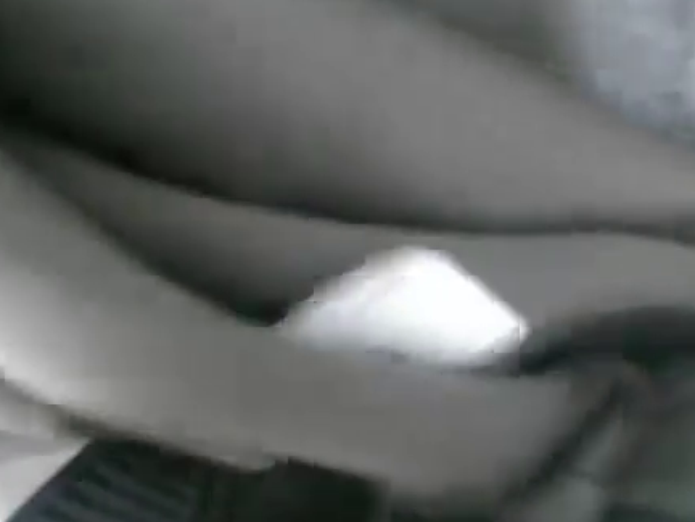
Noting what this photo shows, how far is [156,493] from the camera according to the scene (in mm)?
90

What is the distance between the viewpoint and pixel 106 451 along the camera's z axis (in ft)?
0.311

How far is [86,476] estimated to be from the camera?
0.090 meters

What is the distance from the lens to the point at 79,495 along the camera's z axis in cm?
8.7

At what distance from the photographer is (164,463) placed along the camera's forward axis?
0.314 feet
